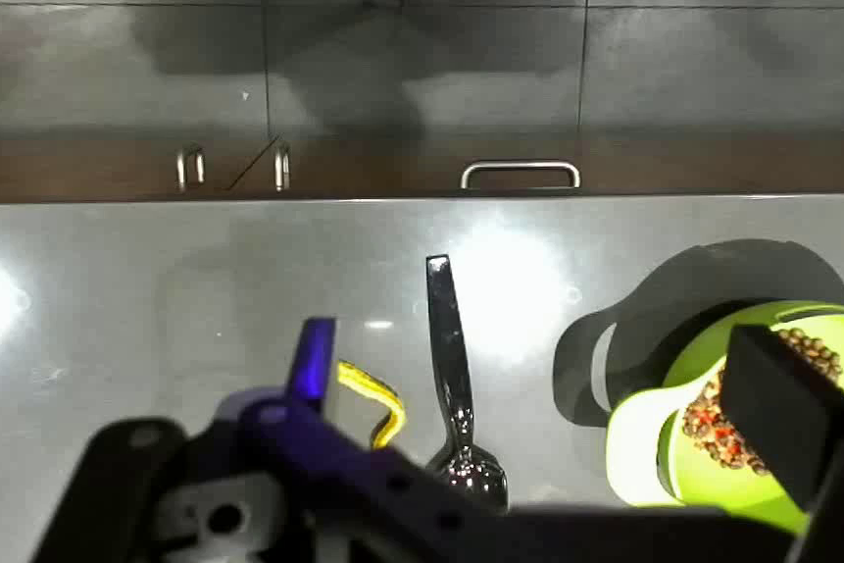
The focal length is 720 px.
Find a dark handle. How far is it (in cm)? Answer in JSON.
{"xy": [452, 378], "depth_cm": 52.7}
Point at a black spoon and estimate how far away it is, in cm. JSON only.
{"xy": [465, 463], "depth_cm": 54.3}
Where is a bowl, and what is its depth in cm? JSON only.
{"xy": [661, 471], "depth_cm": 51.3}
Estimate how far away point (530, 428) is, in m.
0.546
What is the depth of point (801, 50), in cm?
140.6
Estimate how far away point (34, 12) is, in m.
1.280
